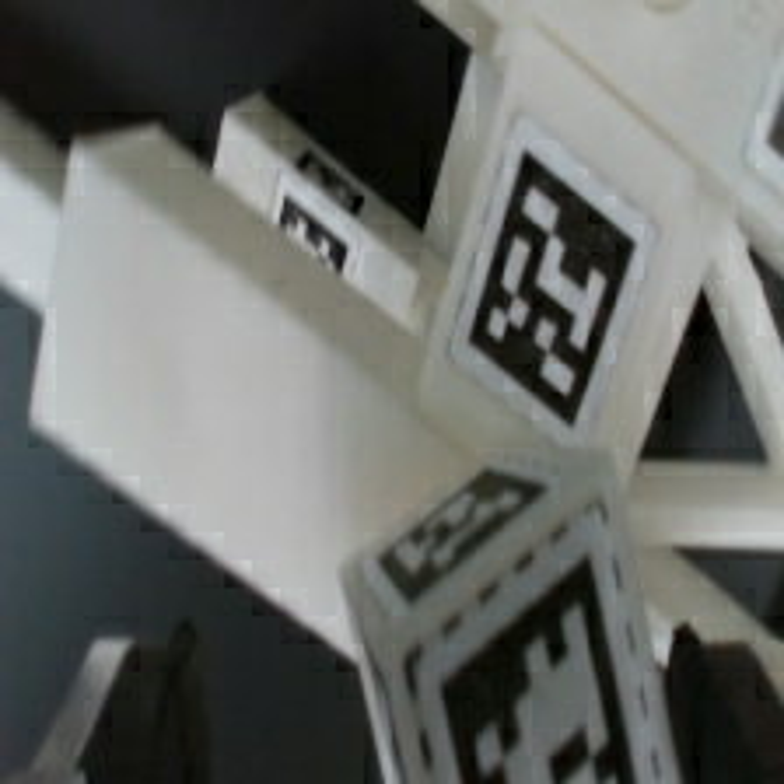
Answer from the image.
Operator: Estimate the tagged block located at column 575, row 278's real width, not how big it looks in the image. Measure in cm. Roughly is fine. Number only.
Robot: 4
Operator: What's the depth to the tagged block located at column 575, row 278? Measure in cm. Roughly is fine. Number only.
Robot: 8
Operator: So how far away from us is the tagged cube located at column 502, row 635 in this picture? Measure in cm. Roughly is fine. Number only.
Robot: 6
